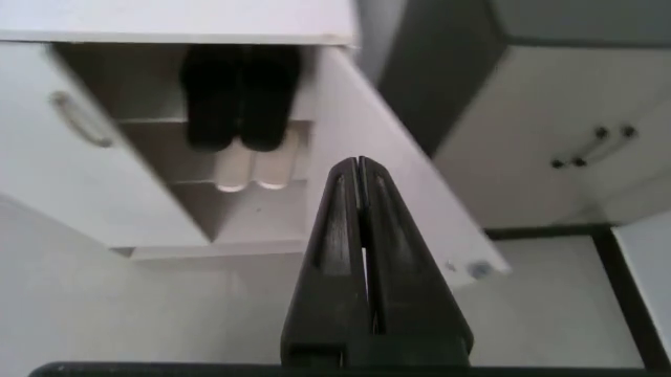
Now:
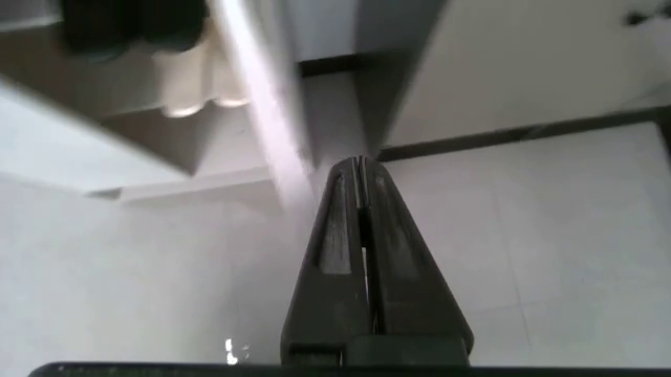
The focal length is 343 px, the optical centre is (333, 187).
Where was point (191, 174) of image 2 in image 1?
[211, 240]
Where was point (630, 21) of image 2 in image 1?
[555, 165]
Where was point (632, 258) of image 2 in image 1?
[585, 353]
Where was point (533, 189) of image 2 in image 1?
[499, 283]
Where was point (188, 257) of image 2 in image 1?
[187, 319]
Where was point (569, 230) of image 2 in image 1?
[531, 323]
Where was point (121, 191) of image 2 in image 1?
[133, 250]
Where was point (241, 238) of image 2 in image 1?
[241, 305]
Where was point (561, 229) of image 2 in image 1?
[524, 322]
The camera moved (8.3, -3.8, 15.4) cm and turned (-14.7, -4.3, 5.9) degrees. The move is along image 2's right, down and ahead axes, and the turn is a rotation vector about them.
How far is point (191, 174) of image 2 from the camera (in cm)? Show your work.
Same point in image 1: (211, 240)
Lens distortion: small
With the camera's turn undone = (211, 240) rotated by (14.7, 4.3, -5.9) degrees = (242, 162)
Disparity in x = 242 − 191 = 51 px
Pixels from centre = 242 − 333 = -91 px
Depth = (focal length × move right − pixels from centre × move ahead) ÷ disparity = (343 × 8.3 − (-91) × 15.4) ÷ 51 = (2846.9 − (-1401.4)) ÷ 51 = 4248.3 ÷ 51 = 83.3 cm
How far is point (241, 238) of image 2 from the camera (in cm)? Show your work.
Same point in image 1: (241, 305)
Lens distortion: small
With the camera's turn undone = (241, 305) rotated by (14.7, 4.3, -5.9) degrees = (280, 219)
Disparity in x = 280 − 241 = 39 px
Pixels from centre = 280 − 333 = -53 px
Depth = (focal length × move right − pixels from centre × move ahead) ÷ disparity = (343 × 8.3 − (-53) × 15.4) ÷ 39 = (2846.9 − (-816.2)) ÷ 39 = 3663.1 ÷ 39 = 93.9 cm
